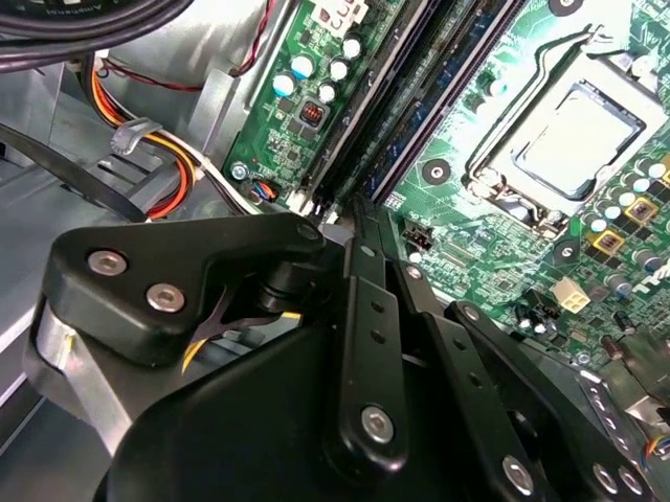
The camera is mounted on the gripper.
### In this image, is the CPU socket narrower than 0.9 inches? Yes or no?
no

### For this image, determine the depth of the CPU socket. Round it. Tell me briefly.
Depth: 6 inches.

